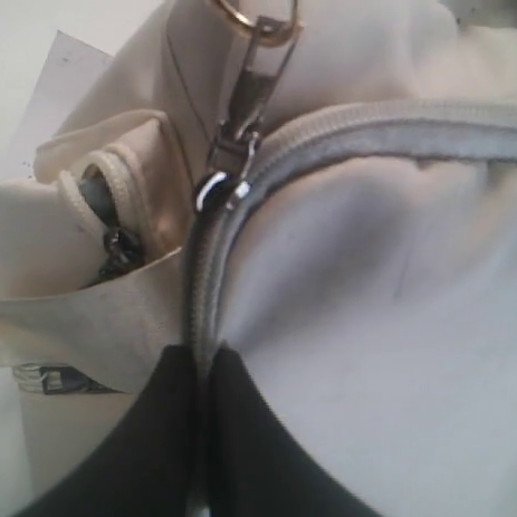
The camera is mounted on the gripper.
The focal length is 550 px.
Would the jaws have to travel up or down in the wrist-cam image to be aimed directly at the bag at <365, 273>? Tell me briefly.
Looks like up.
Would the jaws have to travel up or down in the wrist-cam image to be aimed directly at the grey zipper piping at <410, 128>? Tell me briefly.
Looks like up.
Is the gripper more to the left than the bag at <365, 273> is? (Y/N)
Y
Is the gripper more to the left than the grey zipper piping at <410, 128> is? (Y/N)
Y
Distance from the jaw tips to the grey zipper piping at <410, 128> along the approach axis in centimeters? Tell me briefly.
Around 1.4 cm forward.
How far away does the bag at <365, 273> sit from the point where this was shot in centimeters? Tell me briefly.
Approximately 12.5 cm.
